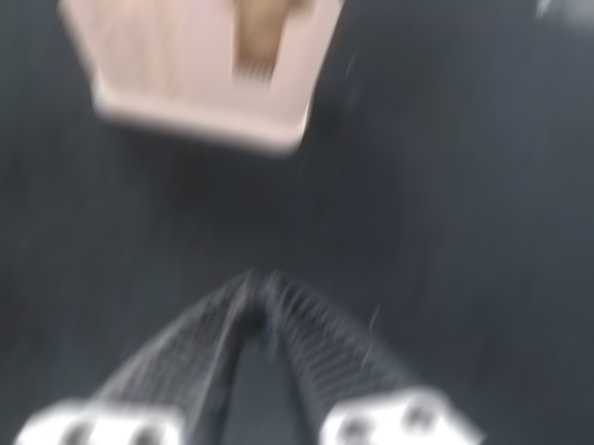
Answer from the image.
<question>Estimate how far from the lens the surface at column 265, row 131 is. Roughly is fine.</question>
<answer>I'd say 26 centimetres.</answer>
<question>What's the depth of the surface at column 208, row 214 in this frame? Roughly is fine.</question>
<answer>Roughly 24 centimetres.</answer>
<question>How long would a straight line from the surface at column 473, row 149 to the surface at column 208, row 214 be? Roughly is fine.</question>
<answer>About 18 centimetres apart.</answer>
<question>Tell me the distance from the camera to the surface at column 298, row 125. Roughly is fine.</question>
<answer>Maybe 26 centimetres.</answer>
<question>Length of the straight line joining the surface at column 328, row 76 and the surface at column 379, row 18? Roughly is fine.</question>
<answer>Roughly 7 centimetres.</answer>
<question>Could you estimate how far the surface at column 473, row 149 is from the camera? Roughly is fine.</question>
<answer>The camera is 28 centimetres from the surface at column 473, row 149.</answer>
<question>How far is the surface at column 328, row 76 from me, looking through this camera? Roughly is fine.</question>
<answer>Around 29 centimetres.</answer>
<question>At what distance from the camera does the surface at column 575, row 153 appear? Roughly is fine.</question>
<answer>Estimated at 30 centimetres.</answer>
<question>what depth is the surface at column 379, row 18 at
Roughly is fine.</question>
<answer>The depth is 31 centimetres.</answer>
